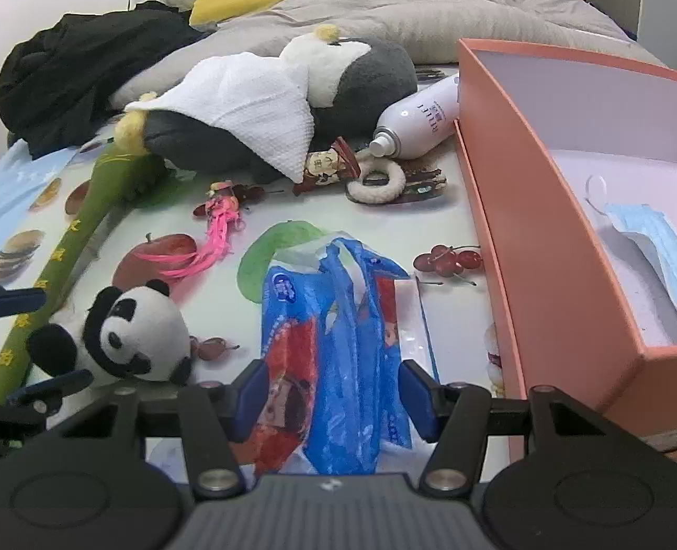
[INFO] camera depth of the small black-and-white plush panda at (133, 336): 18.7 centimetres.
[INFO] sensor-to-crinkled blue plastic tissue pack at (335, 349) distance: 14.5 centimetres.
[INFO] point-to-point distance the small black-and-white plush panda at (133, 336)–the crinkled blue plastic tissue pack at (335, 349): 11.7 centimetres.
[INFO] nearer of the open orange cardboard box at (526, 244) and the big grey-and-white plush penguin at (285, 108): The open orange cardboard box.
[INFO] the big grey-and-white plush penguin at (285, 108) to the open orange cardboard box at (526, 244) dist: 25.6 centimetres.
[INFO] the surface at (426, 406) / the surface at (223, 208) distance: 26.9 centimetres.
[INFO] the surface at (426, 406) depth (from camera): 9.8 centimetres.
